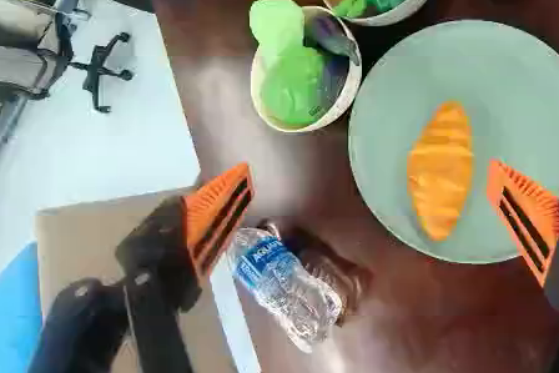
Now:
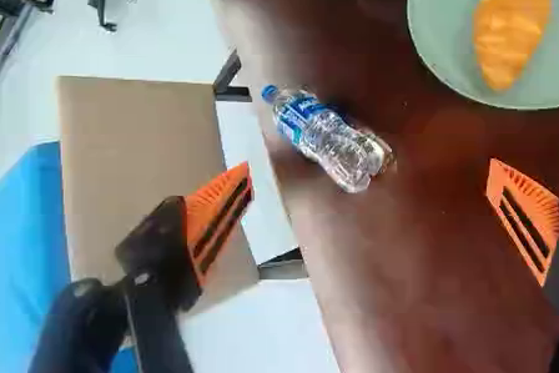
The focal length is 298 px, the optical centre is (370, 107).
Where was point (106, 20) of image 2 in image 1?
[101, 104]
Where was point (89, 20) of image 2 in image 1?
[83, 105]
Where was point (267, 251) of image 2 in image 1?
hidden
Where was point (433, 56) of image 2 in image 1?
[376, 203]
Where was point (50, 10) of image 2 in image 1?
[45, 98]
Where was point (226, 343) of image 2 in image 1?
out of view
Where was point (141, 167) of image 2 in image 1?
hidden
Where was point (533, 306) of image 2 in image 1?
out of view
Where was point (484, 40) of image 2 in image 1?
[416, 196]
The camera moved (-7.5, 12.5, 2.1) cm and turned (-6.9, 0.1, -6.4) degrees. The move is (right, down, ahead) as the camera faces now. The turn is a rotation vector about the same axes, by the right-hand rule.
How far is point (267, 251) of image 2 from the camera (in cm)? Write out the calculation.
In image 1: hidden, so can't triangulate
Estimated depth ≈ 133.3 cm
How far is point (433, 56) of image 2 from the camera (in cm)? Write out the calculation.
In image 1: (376, 203)
Lens distortion: small
Without the rotation = (376, 203) rotated by (6.9, -0.1, 6.4) degrees = (367, 165)
Disparity in y = 165 − 56 = 109 px
Pixels from centre = 165 − 107 = 58 px
Depth = (focal length × move down − pixels from centre × move ahead) / disparity = (298 × 12.5 − 58 × 2.1) / 109 = (3725 − 121.8) / 109 = 3603.2 / 109 = 33.1 cm
